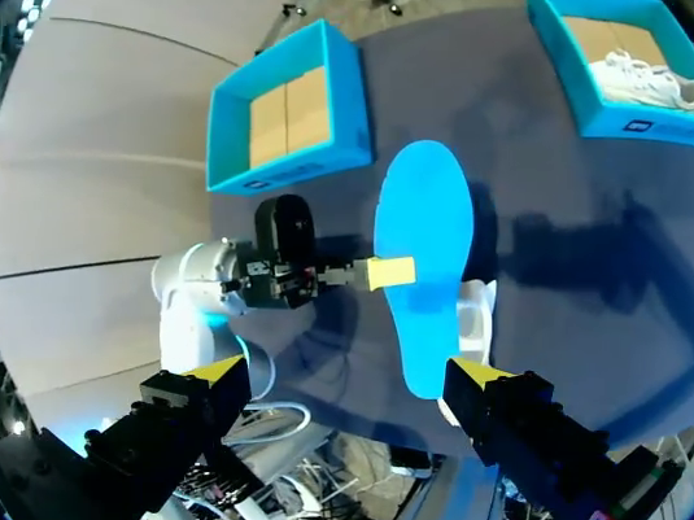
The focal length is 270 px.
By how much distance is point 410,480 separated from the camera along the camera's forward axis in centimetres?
137.3

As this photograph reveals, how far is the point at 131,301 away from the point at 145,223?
452mm

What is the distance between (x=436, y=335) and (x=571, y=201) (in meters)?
0.350

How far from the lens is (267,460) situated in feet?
3.353

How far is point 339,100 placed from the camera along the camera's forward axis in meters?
0.409

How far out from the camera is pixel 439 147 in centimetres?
22.2

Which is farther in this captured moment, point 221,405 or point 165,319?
point 165,319

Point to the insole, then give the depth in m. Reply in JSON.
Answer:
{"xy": [423, 256], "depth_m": 0.227}

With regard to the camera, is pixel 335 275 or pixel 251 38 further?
pixel 251 38

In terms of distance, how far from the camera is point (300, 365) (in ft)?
2.198

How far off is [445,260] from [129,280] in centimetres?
156.3

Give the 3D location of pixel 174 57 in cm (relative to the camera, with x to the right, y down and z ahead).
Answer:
(-109.3, -128.5, 110.5)

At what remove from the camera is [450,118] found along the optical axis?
0.426 m

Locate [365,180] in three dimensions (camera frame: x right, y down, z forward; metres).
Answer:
(0.036, -0.157, 0.528)

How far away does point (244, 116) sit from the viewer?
2.158 ft

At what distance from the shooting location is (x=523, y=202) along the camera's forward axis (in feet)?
1.248

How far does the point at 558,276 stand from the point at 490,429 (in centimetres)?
42.5

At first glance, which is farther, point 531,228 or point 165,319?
point 531,228
